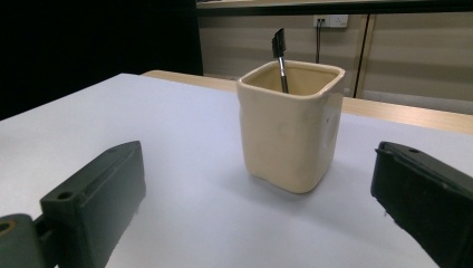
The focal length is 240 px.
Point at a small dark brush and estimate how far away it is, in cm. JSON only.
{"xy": [280, 51], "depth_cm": 25.5}
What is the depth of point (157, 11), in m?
1.111
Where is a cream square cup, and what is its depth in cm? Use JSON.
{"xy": [290, 130], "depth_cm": 20.0}
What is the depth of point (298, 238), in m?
0.203
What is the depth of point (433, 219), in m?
0.066
